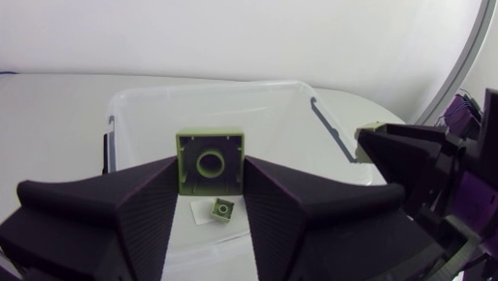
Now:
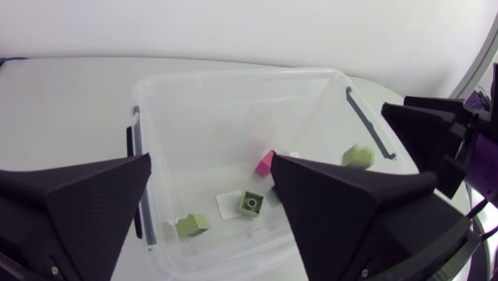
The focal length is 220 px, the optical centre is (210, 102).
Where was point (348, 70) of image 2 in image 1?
[323, 81]
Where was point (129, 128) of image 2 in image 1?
[105, 135]
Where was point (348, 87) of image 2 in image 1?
[313, 98]
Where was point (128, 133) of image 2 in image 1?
[104, 140]
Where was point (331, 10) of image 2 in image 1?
[304, 25]
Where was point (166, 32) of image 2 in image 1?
[146, 50]
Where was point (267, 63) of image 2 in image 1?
[243, 78]
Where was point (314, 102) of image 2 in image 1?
[280, 113]
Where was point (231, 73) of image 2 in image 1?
[196, 87]
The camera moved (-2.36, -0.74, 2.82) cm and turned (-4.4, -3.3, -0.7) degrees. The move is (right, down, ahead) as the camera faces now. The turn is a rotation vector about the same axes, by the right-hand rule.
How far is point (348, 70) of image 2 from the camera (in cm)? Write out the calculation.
Same point in image 1: (323, 81)
Lens distortion: too large to triangulate
Depth by eye: about 61.1 cm
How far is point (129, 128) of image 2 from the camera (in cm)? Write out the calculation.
Same point in image 1: (105, 135)
Lens distortion: too large to triangulate
Depth by eye: about 18.1 cm
